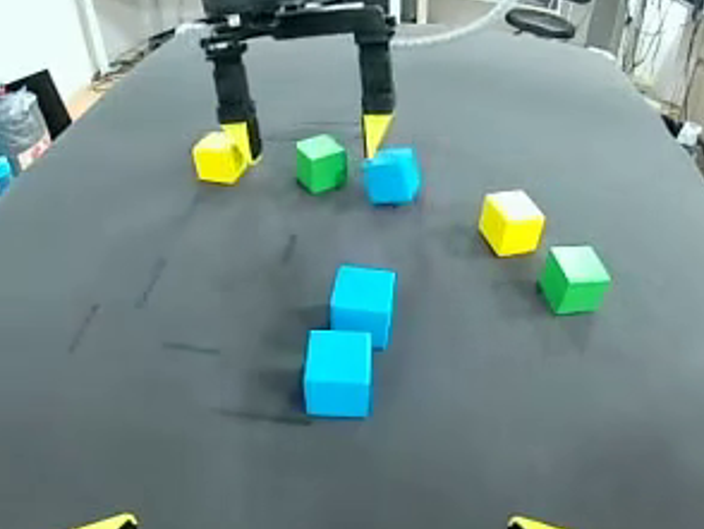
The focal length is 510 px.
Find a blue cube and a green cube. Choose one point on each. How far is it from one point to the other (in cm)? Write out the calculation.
Blue cube: pixel (336, 377), depth ≈ 22.6 cm
Green cube: pixel (575, 281), depth ≈ 25.8 cm
Offset in the image plane ≈ 14.6 cm
Depth offset = 25.8 - 22.6 = 3.2 cm
Straight-line distance = √(offset in the image plane² + depth offset²) = √(14.6² + 3.2²) = 14.9 cm
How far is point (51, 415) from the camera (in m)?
0.252
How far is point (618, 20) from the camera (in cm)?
201.0
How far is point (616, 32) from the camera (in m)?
2.068
